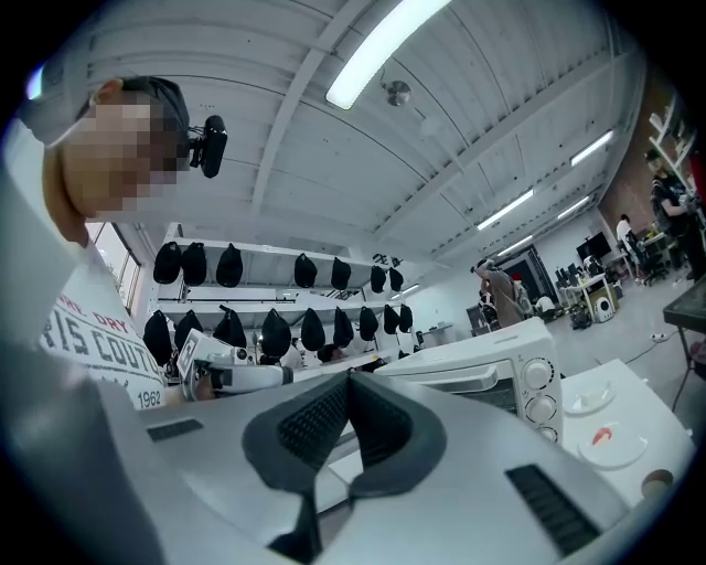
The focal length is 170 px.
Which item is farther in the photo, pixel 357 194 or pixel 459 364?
pixel 357 194

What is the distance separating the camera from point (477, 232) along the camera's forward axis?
10.309 ft

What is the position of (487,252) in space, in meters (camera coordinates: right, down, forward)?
(4.146, -1.113, 4.267)

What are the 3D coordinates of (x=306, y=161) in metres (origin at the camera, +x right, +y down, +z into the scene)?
(-0.487, -1.324, 1.461)

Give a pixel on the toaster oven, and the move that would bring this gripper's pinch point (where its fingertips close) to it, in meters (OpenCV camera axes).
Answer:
(485, 369), offset (0.238, 0.088, 0.120)

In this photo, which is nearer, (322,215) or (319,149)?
(319,149)

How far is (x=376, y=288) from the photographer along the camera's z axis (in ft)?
5.037

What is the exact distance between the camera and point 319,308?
3.598 ft

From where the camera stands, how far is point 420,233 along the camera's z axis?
10.421 ft

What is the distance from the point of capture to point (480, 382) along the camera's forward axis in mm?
200

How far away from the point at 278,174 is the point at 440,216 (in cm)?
274.2

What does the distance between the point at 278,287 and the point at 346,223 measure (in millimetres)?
1515

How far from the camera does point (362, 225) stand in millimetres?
2652

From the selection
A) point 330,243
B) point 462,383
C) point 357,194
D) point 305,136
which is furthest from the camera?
point 330,243

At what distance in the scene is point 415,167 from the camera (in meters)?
1.755

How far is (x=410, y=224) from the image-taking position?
2.826 metres

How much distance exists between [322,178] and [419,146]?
1189 mm

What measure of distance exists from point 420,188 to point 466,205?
1198mm
